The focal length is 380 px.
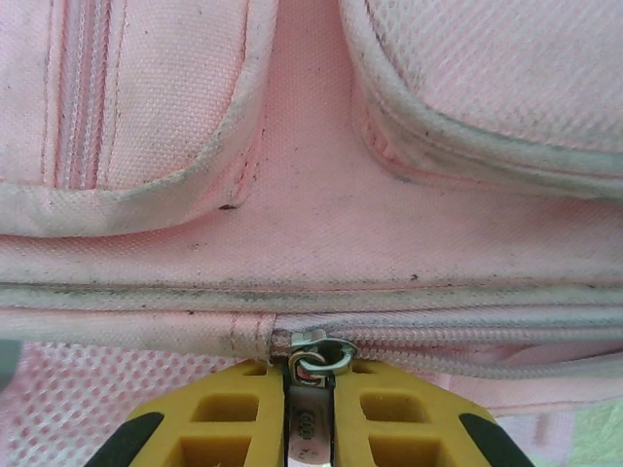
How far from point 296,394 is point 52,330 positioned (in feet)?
0.190

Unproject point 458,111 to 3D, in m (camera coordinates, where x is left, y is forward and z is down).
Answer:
(-0.029, 0.073, -0.023)

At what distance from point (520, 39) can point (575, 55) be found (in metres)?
0.011

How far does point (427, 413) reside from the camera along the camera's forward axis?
65 millimetres

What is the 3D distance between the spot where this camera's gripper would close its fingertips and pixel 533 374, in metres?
0.055

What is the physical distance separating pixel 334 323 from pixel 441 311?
0.99 inches

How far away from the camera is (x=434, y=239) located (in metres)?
0.093

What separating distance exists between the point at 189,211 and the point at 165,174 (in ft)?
0.033

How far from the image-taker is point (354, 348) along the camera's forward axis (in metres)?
0.083

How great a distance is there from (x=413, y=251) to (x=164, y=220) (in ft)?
0.193

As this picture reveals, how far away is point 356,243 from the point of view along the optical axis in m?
0.092

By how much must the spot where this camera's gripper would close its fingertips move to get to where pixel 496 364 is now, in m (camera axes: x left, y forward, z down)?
(-0.047, 0.002, 0.000)

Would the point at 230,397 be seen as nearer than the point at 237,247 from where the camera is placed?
Yes

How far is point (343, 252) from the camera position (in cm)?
9.1

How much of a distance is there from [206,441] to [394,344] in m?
0.048

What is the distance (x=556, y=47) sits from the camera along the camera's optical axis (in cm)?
7.2

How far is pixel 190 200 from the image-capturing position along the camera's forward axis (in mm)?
86

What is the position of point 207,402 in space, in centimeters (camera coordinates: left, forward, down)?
(1.9, 7.0, 3.2)

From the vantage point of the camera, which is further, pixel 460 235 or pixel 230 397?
pixel 460 235

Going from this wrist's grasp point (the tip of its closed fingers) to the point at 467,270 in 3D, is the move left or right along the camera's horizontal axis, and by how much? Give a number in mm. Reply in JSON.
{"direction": "right", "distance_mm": 37}

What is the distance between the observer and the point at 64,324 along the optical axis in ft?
0.288

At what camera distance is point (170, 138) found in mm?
80

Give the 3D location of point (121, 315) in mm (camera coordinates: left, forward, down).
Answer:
(44, 89, 20)
